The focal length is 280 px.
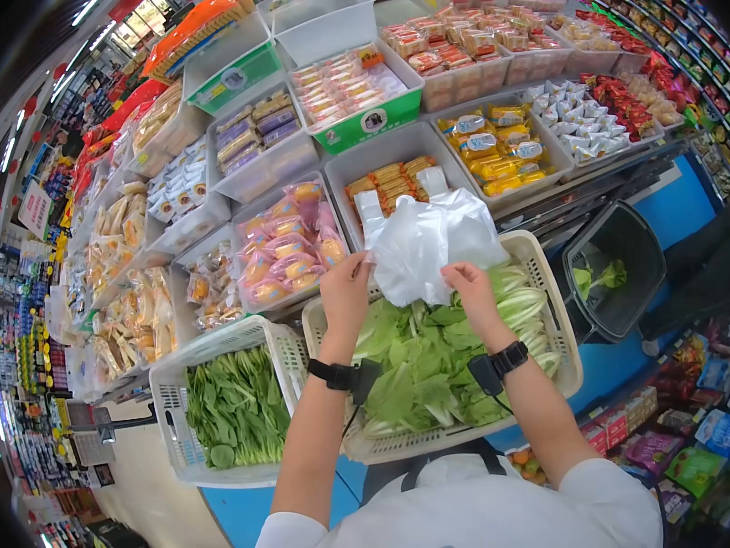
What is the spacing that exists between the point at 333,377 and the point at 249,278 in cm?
42.1

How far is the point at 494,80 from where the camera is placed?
1.964 ft

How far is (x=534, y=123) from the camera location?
0.596 meters

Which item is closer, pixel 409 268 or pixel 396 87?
pixel 409 268

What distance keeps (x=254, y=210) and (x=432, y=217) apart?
49.4 centimetres

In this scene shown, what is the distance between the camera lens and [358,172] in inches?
30.79

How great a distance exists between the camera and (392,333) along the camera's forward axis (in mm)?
685

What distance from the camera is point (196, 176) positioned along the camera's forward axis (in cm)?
64.2

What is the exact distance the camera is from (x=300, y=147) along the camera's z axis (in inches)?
27.08

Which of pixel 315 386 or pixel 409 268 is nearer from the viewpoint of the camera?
pixel 315 386

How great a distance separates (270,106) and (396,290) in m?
0.641

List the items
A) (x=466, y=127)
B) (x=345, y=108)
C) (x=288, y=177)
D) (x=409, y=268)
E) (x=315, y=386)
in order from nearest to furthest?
(x=315, y=386), (x=409, y=268), (x=345, y=108), (x=466, y=127), (x=288, y=177)

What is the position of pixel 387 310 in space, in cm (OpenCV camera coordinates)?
(6.0, 9.6, 72.8)

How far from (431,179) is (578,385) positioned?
650 millimetres

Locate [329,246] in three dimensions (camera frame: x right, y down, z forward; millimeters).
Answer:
(-81, -64, 637)

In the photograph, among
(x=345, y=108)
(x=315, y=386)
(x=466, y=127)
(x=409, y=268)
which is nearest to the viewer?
(x=315, y=386)

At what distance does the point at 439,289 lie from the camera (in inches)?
19.23

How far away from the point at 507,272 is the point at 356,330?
1.537ft

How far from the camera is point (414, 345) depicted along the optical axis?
2.097 feet

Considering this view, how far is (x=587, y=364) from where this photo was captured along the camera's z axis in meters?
0.790

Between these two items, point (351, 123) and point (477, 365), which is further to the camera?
point (351, 123)

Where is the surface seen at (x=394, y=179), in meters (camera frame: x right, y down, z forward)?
(0.081, -0.270, 0.765)

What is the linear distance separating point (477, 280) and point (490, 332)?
0.286 ft
